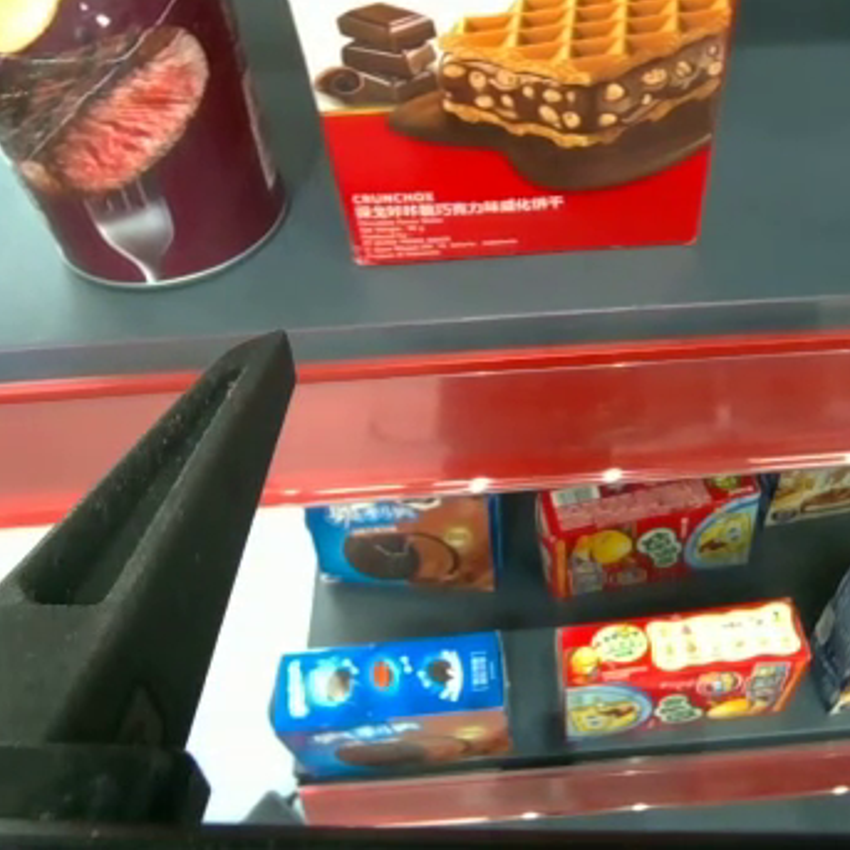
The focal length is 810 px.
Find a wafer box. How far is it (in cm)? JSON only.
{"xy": [519, 73], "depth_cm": 18.2}
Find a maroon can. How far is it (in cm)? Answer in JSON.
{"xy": [87, 43], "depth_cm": 17.4}
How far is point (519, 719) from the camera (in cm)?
51.7
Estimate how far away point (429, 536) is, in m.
0.553
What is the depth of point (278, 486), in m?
0.219
